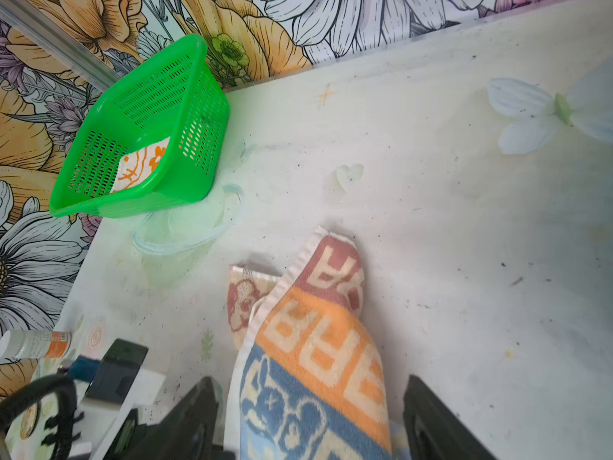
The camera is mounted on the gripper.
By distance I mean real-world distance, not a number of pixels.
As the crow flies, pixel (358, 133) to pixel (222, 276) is 24.3 centimeters.
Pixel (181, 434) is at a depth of 6.5 centimeters.
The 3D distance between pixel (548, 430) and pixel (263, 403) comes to 18.9 centimeters.
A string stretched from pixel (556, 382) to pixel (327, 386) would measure 15.1 centimeters.
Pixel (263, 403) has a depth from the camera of 18.4 centimeters.
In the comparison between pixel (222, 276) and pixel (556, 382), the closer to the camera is pixel (556, 382).
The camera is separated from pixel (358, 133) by 31.5 centimeters.
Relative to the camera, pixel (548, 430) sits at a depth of 15.6 centimeters.
